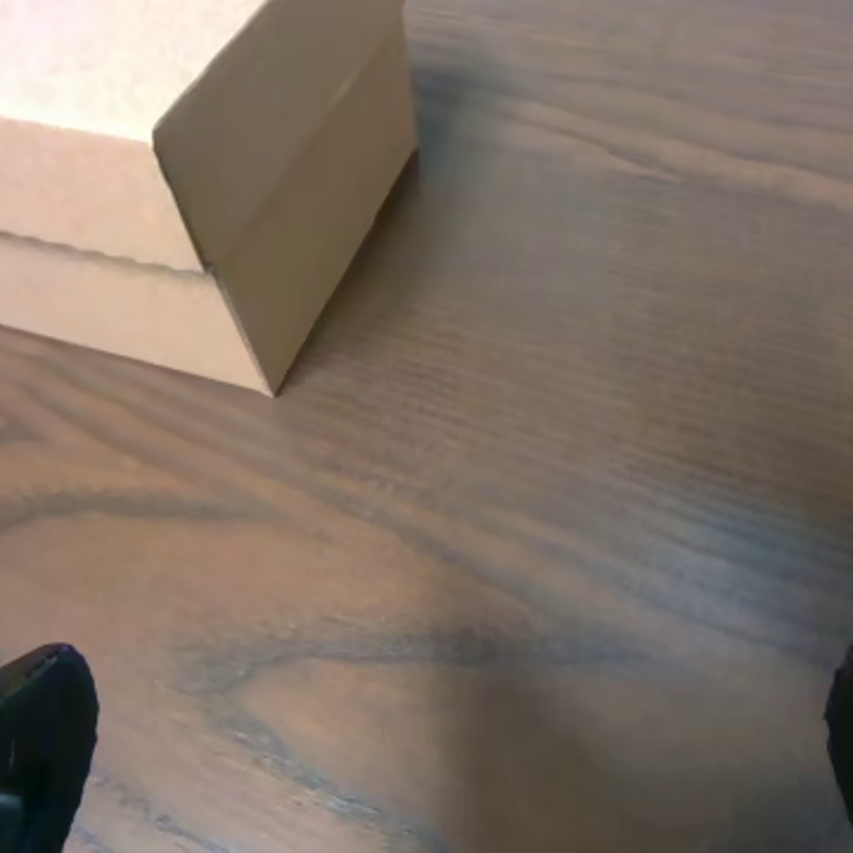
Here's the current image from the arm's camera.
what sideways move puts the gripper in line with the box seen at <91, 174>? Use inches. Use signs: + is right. -3.3
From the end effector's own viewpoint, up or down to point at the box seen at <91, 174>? up
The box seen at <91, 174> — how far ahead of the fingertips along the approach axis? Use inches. 4.5
